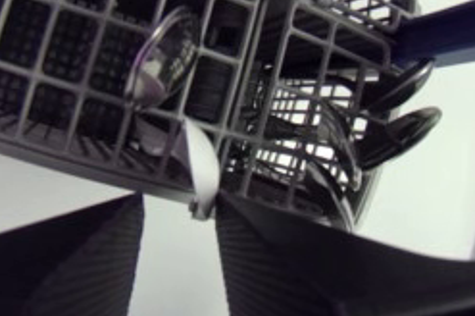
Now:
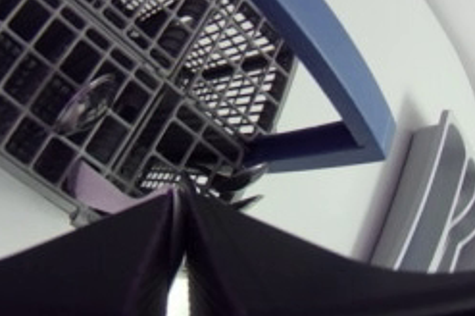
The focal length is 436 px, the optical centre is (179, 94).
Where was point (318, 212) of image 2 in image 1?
[463, 97]
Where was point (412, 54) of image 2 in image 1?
out of view
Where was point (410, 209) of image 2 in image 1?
out of view
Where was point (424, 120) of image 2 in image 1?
out of view
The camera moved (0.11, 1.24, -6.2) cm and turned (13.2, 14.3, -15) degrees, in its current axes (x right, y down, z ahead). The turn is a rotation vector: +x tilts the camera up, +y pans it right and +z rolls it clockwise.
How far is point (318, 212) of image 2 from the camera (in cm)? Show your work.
In image 1: (463, 97)
Lens distortion: too large to triangulate
Depth ≈ 41.3 cm
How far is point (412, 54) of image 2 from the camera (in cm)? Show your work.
In image 1: out of view, so can't triangulate
Depth ≈ 54.6 cm
